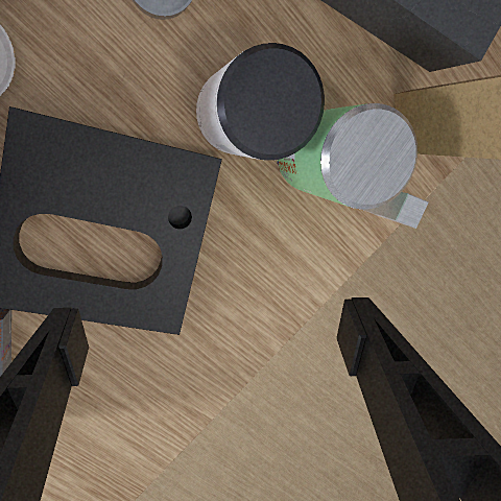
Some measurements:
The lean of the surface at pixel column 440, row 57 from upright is 0°.
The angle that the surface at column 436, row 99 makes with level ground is 90°.
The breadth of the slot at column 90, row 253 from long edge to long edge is 5.4 centimeters.
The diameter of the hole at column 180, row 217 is 2.1 centimeters.
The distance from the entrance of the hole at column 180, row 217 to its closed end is 2.0 centimeters.
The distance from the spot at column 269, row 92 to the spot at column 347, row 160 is 7.2 centimeters.
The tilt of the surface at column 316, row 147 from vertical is 0°.
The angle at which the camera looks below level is 69°.
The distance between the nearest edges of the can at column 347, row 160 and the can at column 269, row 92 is 0.8 centimeters.
